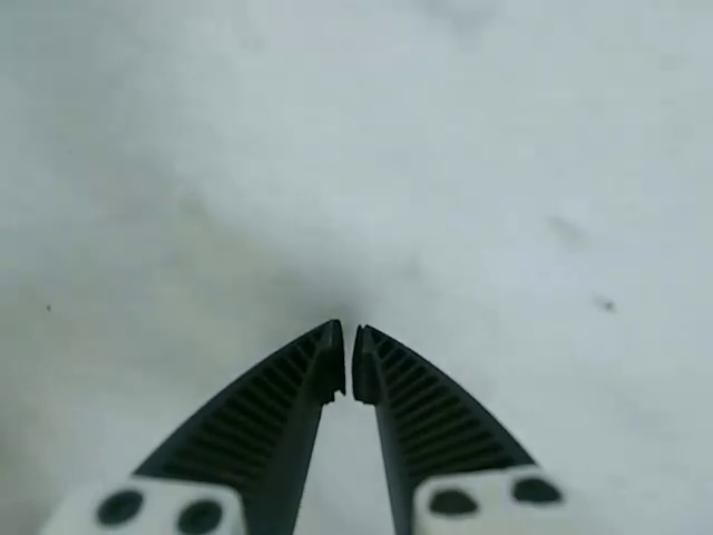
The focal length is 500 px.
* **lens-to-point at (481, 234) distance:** 12.0 centimeters.
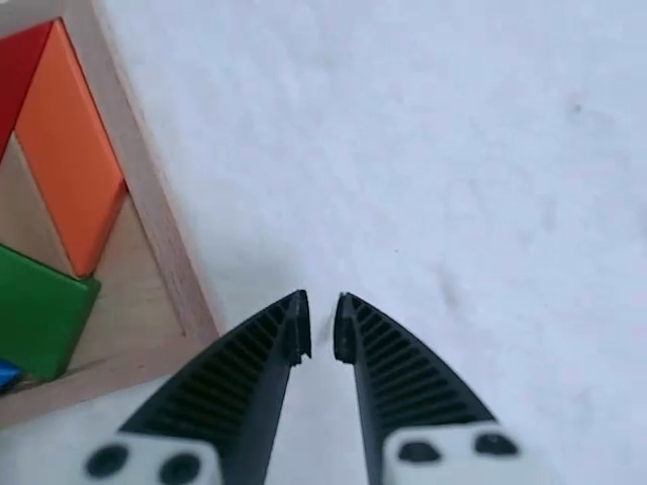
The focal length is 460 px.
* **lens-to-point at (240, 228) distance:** 15.5 centimeters.
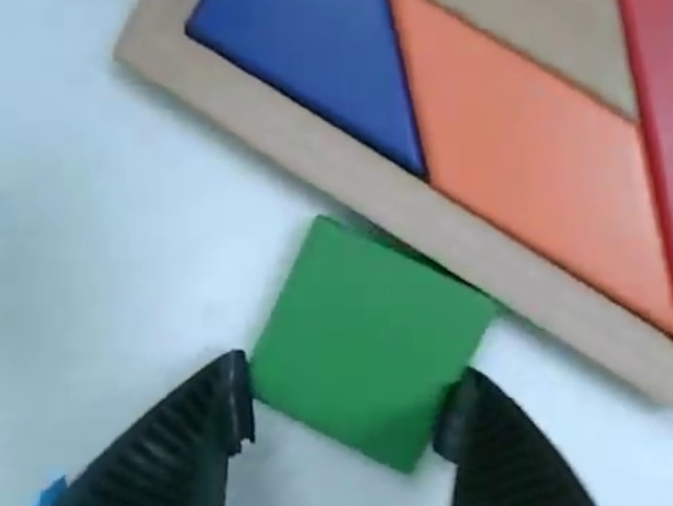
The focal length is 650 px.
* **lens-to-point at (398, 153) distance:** 11.8 centimeters.
